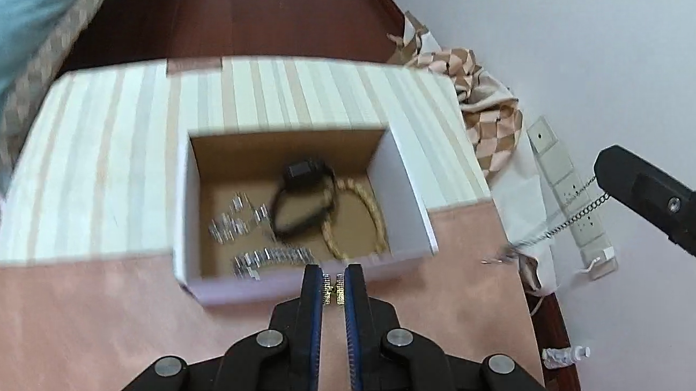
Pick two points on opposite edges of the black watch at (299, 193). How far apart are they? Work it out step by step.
True size ≈ 5.9 cm
Endpoints: (290, 164), (311, 228)
Apparent size = √((311 - 290)² + (228 - 164)²) = 67 px
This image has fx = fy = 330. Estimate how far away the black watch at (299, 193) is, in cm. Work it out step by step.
Distance from the camera = focal length × true size / apparent size = 330 × 5.9 / 67 = 29.1 cm
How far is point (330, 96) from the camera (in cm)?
39.5
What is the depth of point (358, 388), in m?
0.069
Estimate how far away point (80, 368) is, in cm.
18.5
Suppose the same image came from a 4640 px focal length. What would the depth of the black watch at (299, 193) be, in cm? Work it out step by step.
Distance from the camera = focal length × true size / apparent size = 4640 × 5.9 / 67 = 408.6 cm
